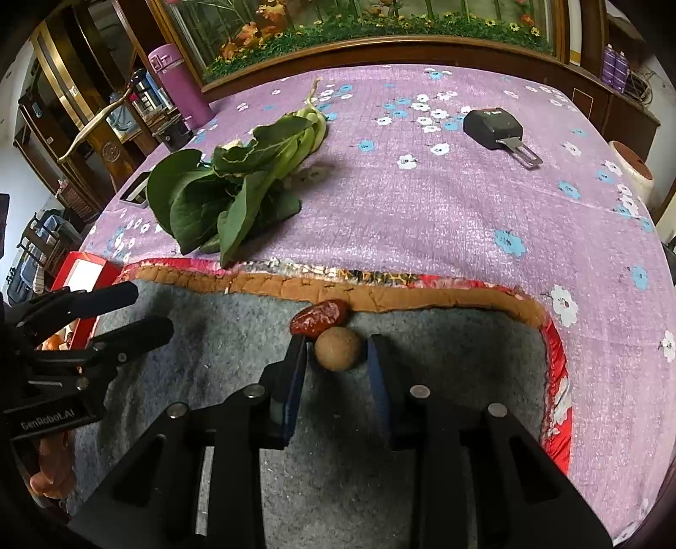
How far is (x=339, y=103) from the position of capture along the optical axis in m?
0.301

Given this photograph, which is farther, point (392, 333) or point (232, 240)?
point (232, 240)

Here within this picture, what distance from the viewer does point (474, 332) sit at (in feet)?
0.351

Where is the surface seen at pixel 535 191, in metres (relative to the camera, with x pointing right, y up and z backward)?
(0.160, 0.070, -0.152)

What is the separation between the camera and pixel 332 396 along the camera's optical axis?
0.117 meters

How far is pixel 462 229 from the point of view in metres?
0.152

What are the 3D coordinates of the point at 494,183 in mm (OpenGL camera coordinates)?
(124, 74, -164)

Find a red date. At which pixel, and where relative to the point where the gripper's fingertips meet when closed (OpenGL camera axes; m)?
(319, 317), offset (-0.009, 0.018, 0.005)

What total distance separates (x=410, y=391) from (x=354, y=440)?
5.2 centimetres

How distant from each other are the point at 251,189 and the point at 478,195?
15.8 centimetres

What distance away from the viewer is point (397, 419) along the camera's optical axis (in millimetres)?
66

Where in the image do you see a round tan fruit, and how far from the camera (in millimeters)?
(338, 349), 109 millimeters

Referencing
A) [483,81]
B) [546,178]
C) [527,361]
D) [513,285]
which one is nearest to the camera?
[527,361]

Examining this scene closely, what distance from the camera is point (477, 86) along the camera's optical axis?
0.821 feet

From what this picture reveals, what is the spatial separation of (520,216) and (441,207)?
0.061 m

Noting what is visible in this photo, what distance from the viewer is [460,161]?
185 millimetres

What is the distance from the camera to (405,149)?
0.683 feet

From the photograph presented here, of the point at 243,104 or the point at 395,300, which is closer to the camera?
the point at 395,300

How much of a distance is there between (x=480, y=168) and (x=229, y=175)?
190 mm
